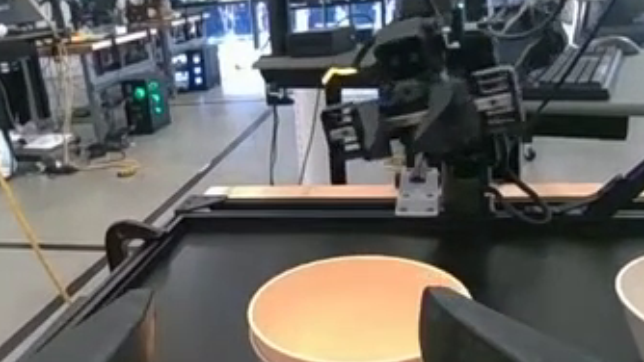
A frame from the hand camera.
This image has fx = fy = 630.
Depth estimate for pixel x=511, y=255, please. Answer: 71.3 cm
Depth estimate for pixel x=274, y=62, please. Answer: 143.3 cm
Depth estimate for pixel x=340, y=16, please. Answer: 143.4 cm
